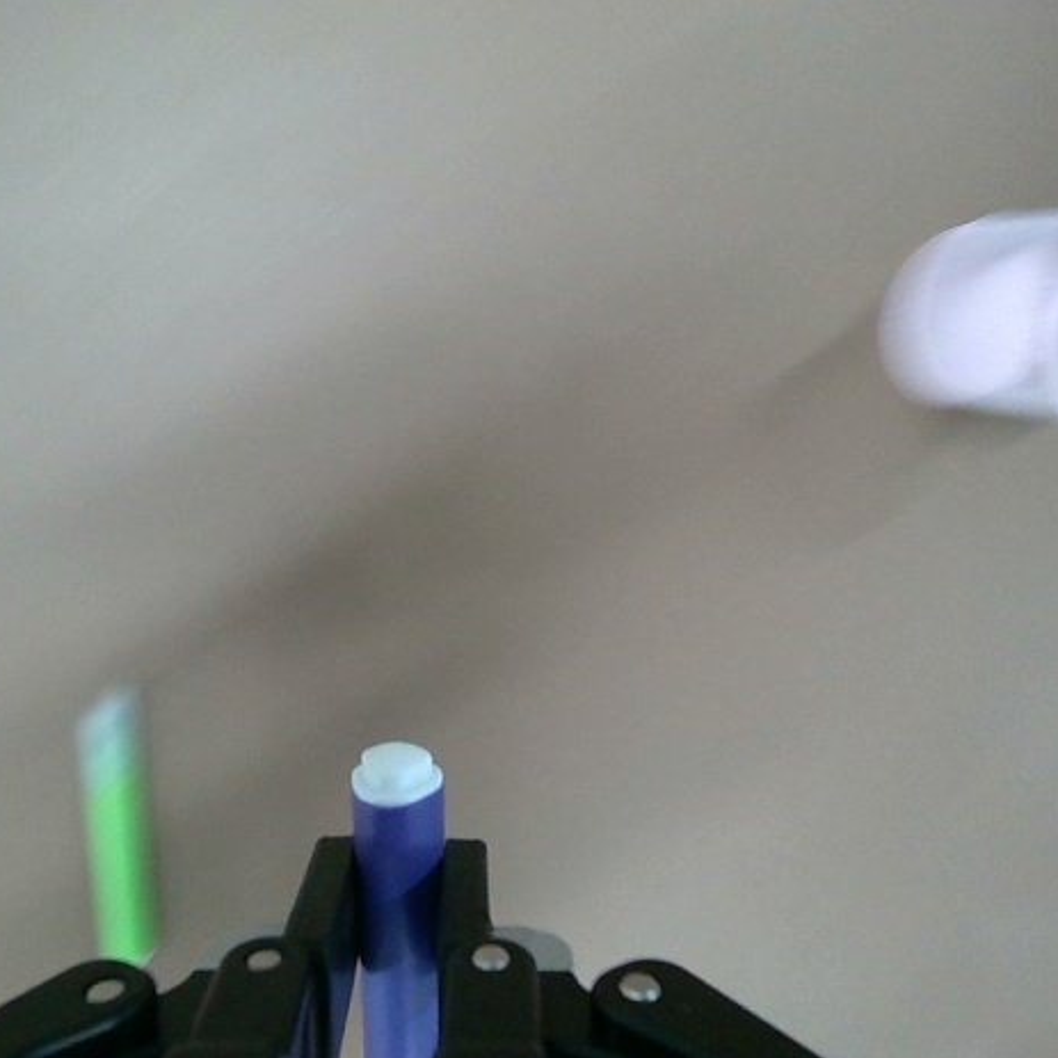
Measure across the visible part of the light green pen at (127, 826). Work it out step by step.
Physical size ≈ 2.6 cm
Edges: (87, 830), (150, 825)
Size in the image = √((150 − 87)² + (830 − 825)²) = 63 px
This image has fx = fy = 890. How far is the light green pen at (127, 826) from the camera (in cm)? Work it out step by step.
Distance from the camera = focal length × physical size ÷ size in the image = 890 × 2.6 ÷ 63 = 36.7 cm
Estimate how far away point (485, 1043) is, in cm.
9.2
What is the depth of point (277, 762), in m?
0.379
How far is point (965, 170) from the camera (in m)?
0.366
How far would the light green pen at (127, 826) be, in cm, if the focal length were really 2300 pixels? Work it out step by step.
Distance from the camera = focal length × physical size ÷ size in the image = 2300 × 2.6 ÷ 63 = 94.9 cm
